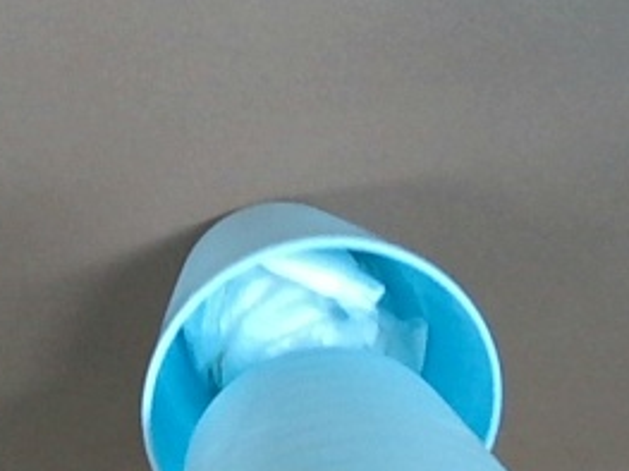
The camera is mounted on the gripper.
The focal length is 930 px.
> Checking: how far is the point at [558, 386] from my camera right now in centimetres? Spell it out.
twenty-nine centimetres
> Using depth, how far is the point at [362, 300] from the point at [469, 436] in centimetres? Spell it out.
seven centimetres
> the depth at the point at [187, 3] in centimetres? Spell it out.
twenty-five centimetres
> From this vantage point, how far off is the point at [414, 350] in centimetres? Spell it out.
twenty-five centimetres
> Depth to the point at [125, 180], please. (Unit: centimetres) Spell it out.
twenty-six centimetres
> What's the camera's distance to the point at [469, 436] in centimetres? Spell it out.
seventeen centimetres
